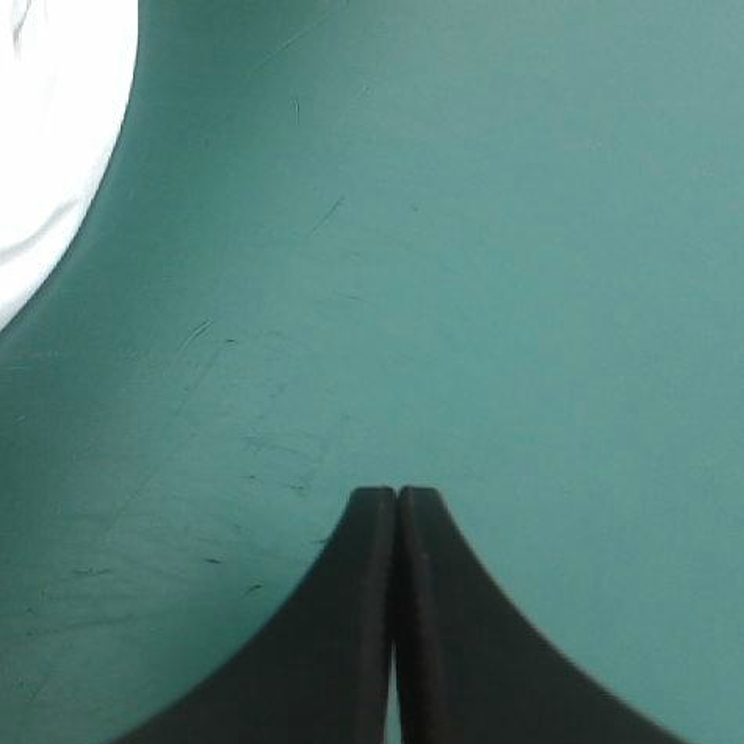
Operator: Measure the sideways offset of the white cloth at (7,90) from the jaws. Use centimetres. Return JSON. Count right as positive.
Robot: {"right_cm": -16.1}
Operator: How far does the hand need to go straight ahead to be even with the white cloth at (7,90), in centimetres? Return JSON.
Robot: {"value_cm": 23.9}
